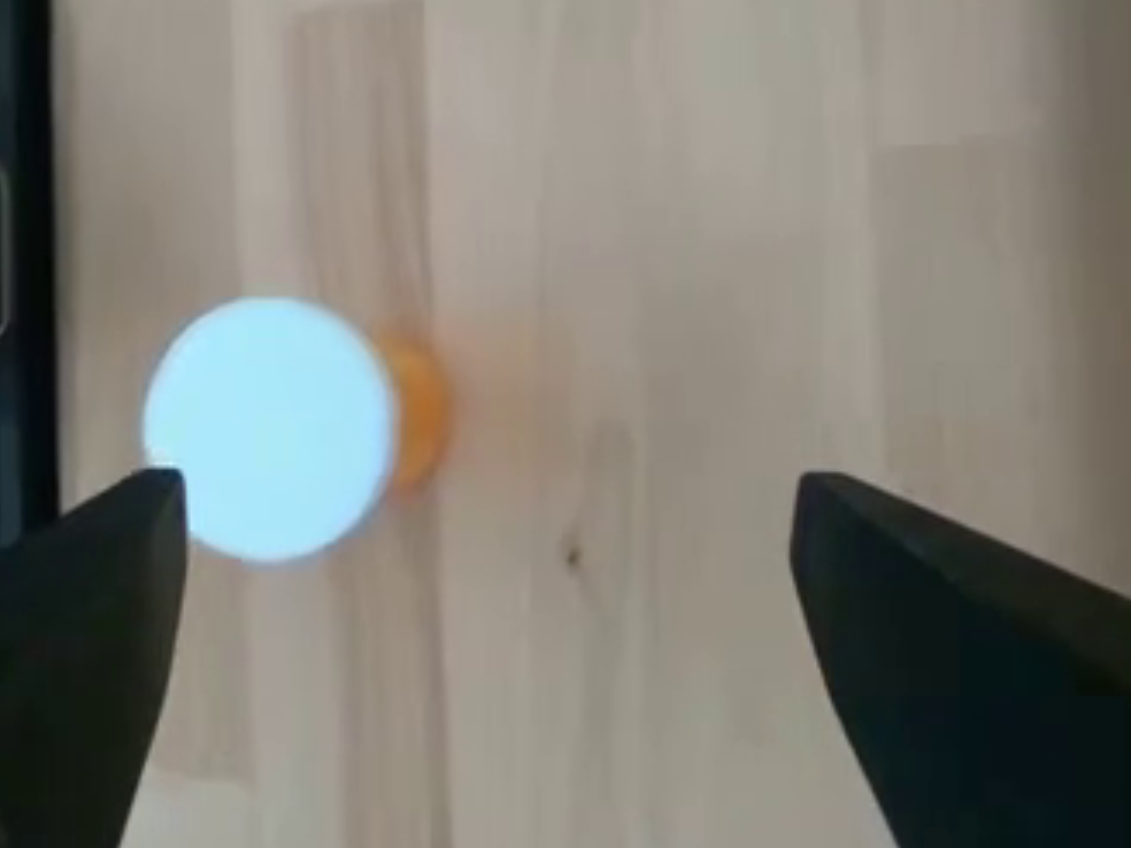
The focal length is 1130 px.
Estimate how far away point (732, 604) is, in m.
0.238
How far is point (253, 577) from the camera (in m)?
0.267
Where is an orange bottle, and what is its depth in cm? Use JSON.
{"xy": [281, 425], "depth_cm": 19.5}
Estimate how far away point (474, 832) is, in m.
0.251
